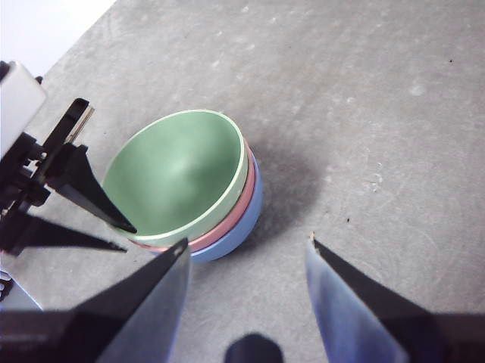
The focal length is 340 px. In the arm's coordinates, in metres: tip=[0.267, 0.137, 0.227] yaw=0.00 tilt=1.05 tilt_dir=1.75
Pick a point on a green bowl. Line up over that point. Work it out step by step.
Green bowl: at (176, 179)
Where the gripper would land: (320, 355)
Error right in the picture: about -0.140 m
Error up in the picture: about 0.186 m
Picture right, in the arm's axes = (cos(yaw), sin(yaw)) = (cos(0.00), sin(0.00)) = (1.000, 0.000)
Picture up, in the arm's axes = (-sin(yaw), cos(yaw)) = (0.000, 1.000)
Move = error right * picture right + error up * picture up = -0.140 * (1.000, 0.000) + 0.186 * (0.000, 1.000) = (-0.140, 0.186) m
Goal = tip + move = (0.267, 0.137) + (-0.140, 0.186) = (0.127, 0.323) m
Length of the move = sqrt((-0.140)^2 + 0.186^2) = 0.233 m
Lined up before the move (within 0.02 m)? 0.233 >= 0.02, so no
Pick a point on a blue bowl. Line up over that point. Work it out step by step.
Blue bowl: at (235, 237)
Where the gripper would land: (320, 355)
Error right in the picture: about -0.062 m
Error up in the picture: about 0.095 m
Picture right, in the arm's axes = (cos(yaw), sin(yaw)) = (cos(0.00), sin(0.00)) = (1.000, 0.000)
Picture up, in the arm's axes = (-sin(yaw), cos(yaw)) = (0.000, 1.000)
Move = error right * picture right + error up * picture up = -0.062 * (1.000, 0.000) + 0.095 * (0.000, 1.000) = (-0.062, 0.095) m
Goal = tip + move = (0.267, 0.137) + (-0.062, 0.095) = (0.205, 0.232) m
Length of the move = sqrt((-0.062)^2 + 0.095^2) = 0.113 m
Lined up before the move (within 0.02 m)? 0.113 >= 0.02, so no
